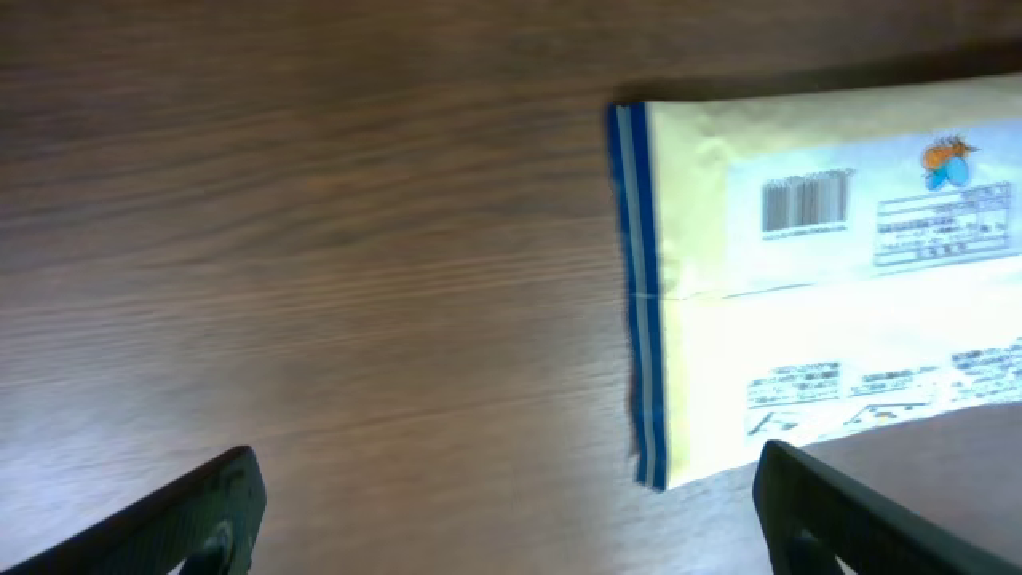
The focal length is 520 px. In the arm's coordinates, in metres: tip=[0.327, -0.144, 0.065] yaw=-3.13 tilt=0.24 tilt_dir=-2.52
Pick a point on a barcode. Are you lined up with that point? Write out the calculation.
Barcode: pixel (804, 198)
Going straight down, the gripper lands at: (462, 319)
Offset right in the image ≈ 0.098 m
Offset up in the image ≈ 0.040 m
Image right, in the arm's axes = (cos(yaw), sin(yaw)) = (cos(-3.13), sin(-3.13)) = (-1.000, -0.012)
Image up, in the arm's axes = (-sin(yaw), cos(yaw)) = (0.012, -1.000)
Move = offset right × image right + offset up × image up = 0.098 × (-1.000, -0.012) + 0.040 × (0.012, -1.000) = (-0.098, -0.041) m
Goal = tip + move = (0.327, -0.144) + (-0.098, -0.041) = (0.229, -0.185) m
Length of the move = √((-0.098)² + (-0.041)²) = 0.106 m
Lined up (within 0.02 m)? 0.106 ≥ 0.02, so no
